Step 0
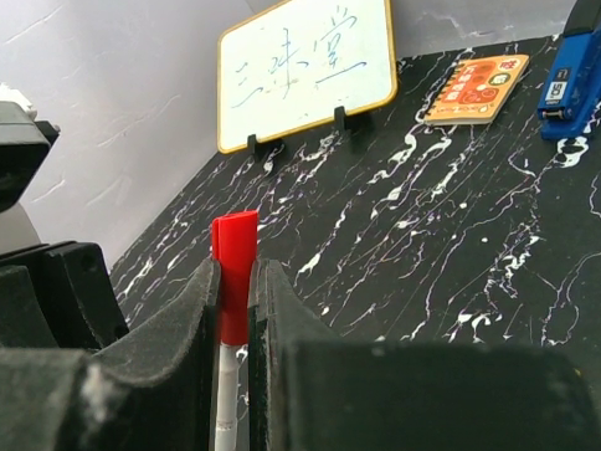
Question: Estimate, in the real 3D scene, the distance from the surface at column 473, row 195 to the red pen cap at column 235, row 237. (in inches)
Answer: roughly 13.7 in

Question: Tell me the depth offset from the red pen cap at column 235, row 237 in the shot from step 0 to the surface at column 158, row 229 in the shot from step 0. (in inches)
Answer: roughly 24.1 in

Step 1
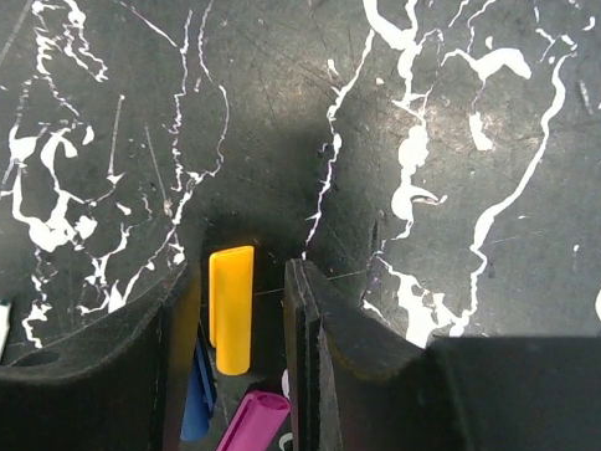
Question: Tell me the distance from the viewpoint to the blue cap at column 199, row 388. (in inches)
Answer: roughly 6.4 in

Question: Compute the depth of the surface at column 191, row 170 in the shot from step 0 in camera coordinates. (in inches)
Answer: roughly 32.6 in

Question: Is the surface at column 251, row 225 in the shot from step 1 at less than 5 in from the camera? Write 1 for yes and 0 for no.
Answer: 0

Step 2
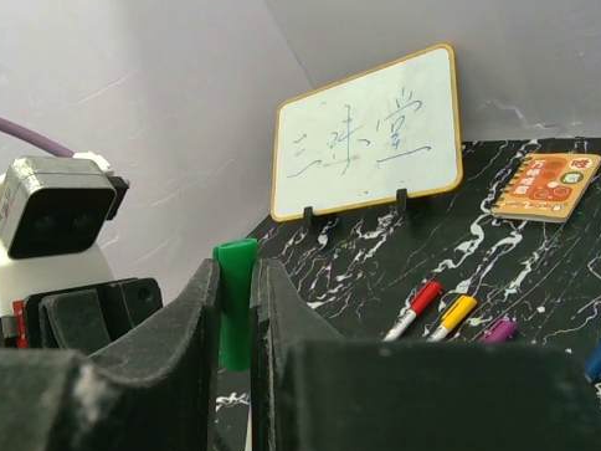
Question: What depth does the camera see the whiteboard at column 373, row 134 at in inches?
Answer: roughly 27.3 in

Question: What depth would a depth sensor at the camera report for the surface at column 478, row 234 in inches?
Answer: roughly 21.8 in

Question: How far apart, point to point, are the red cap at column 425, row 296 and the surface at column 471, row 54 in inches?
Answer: roughly 13.6 in

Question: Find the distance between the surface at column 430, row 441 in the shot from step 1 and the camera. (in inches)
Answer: roughly 1.6 in

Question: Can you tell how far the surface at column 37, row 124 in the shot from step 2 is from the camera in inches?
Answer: roughly 25.7 in

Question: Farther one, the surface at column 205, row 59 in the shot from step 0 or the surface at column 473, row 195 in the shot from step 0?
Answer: the surface at column 205, row 59 in the shot from step 0

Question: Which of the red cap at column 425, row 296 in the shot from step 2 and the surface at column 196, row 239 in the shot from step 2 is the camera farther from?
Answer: the surface at column 196, row 239 in the shot from step 2

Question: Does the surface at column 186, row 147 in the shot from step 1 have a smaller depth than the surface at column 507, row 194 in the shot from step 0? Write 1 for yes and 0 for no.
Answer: 1

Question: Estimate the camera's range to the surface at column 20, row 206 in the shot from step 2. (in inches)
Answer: roughly 7.5 in

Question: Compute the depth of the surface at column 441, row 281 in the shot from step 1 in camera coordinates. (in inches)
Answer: roughly 6.2 in

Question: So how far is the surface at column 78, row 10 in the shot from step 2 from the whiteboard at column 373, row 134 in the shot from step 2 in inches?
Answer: roughly 17.9 in

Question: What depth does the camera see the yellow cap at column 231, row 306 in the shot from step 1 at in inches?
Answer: roughly 6.0 in

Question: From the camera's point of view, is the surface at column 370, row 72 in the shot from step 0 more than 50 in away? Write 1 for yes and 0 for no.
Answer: 0

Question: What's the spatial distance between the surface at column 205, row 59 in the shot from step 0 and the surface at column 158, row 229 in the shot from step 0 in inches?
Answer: roughly 12.1 in

